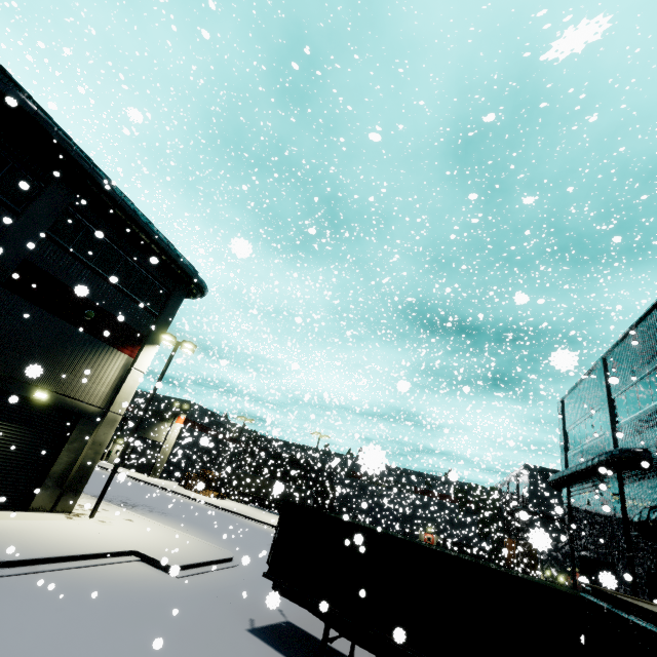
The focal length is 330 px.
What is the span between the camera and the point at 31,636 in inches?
276

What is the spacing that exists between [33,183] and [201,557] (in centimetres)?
1792

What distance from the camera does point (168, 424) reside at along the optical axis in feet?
159

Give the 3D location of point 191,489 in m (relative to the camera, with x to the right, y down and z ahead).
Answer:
(-17.16, 20.11, 41.12)

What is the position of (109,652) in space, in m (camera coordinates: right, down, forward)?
(-4.82, 7.13, 7.23)

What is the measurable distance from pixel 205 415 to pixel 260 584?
41.1 metres

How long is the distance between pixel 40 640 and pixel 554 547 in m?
31.4

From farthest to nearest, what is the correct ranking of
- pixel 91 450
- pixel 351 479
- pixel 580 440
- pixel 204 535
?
pixel 351 479 > pixel 580 440 > pixel 204 535 > pixel 91 450

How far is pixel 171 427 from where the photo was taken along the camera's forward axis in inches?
1895

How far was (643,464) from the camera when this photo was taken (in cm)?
968

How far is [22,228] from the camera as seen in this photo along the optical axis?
44.0 ft

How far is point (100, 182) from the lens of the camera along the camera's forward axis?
15.0 metres

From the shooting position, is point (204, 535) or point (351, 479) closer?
point (204, 535)

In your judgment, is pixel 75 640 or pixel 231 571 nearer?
pixel 75 640

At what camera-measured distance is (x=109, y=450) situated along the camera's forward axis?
4903 centimetres

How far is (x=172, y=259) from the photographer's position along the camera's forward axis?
19.2 metres

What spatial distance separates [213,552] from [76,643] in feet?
32.7

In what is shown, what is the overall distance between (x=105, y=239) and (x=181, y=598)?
16109 mm

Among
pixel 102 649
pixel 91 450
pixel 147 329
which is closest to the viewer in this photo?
pixel 102 649

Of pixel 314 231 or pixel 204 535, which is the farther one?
pixel 204 535

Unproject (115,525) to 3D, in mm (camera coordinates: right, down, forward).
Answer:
(-10568, 9753, 16297)

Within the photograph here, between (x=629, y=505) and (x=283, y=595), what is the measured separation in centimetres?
1664

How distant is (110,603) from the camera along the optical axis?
933cm
